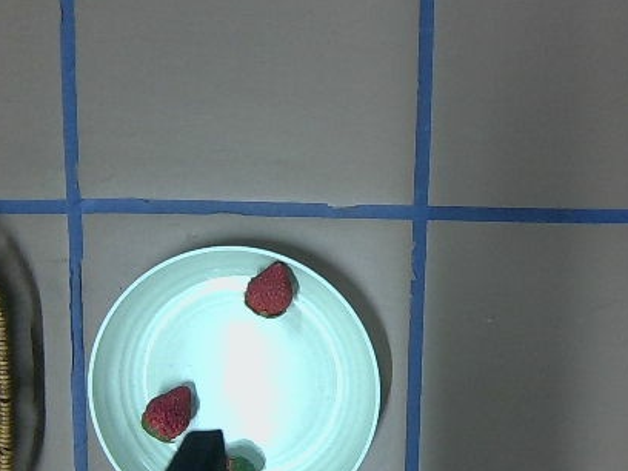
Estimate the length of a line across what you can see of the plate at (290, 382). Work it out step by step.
Physical span ~ 19.5 cm
Edges: (99, 334), (371, 435)
Span in the image = sqrt((371 - 99)**2 + (435 - 334)**2) = 290 px
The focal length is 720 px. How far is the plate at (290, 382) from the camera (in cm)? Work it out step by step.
Depth = focal length * physical span / span in the image = 720 * 19.5 / 290 = 48.4 cm
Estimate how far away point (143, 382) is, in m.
0.50
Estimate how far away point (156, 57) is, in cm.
47.9
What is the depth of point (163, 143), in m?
0.49
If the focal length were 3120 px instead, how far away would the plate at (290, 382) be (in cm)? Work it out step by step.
Depth = focal length * physical span / span in the image = 3120 * 19.5 / 290 = 209.8 cm
